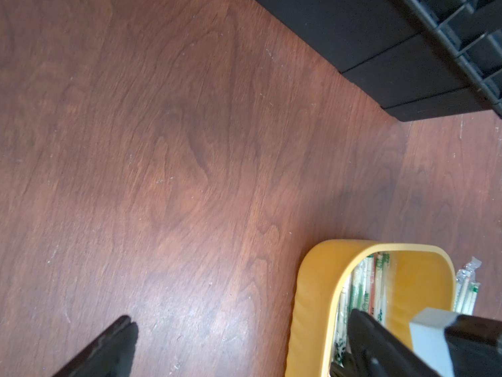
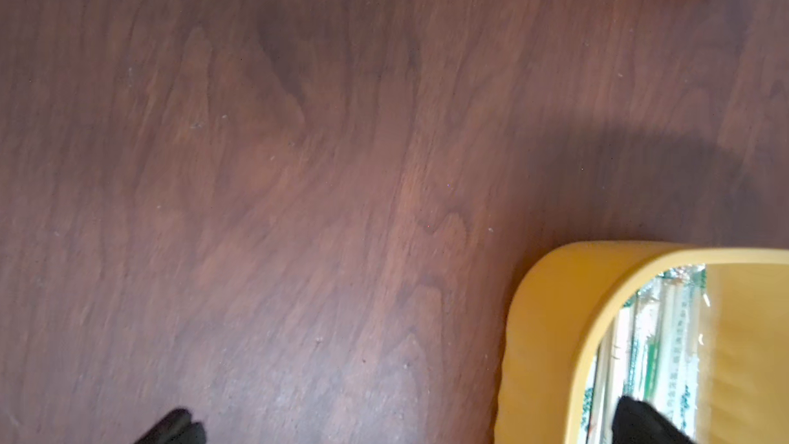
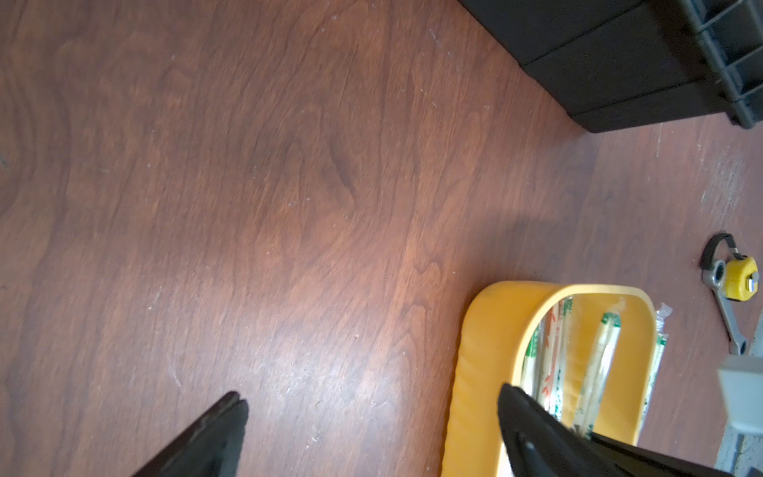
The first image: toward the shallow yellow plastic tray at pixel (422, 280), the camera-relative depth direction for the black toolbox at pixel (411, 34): farther
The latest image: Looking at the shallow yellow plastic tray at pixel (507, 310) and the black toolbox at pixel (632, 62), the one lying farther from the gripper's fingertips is the black toolbox.
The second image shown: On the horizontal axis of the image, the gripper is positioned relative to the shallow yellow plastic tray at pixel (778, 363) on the left.
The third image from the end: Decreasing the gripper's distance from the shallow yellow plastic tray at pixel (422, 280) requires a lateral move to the right.
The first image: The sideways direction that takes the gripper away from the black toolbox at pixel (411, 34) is left.
